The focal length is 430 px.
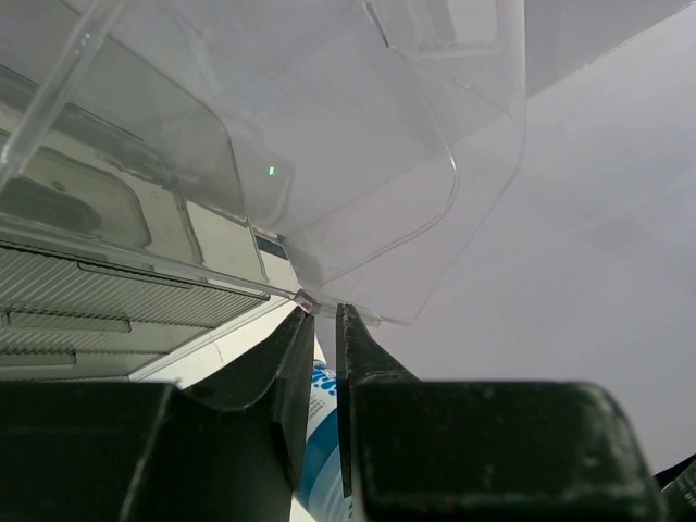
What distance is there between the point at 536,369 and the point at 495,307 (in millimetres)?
111

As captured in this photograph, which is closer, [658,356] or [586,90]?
[658,356]

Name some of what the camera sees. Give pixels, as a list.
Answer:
- clear drawer [370,163]

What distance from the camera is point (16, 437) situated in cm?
3.2

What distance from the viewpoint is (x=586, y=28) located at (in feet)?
2.087

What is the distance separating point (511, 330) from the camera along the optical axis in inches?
26.47

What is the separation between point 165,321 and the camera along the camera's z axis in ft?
0.998

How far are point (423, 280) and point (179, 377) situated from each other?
453mm

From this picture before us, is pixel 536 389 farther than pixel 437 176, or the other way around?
pixel 437 176

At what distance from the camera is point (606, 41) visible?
2.212ft

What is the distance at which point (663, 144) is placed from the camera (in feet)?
2.078

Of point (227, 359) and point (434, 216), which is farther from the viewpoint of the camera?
point (434, 216)

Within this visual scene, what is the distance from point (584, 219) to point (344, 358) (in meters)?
0.687

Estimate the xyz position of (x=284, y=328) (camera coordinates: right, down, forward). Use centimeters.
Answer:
(-1.5, 1.7, 11.6)

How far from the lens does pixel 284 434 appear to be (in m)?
0.083

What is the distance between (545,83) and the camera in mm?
709

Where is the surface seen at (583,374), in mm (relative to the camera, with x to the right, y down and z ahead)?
(357, 160, 620)

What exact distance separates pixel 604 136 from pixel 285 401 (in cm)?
76.3
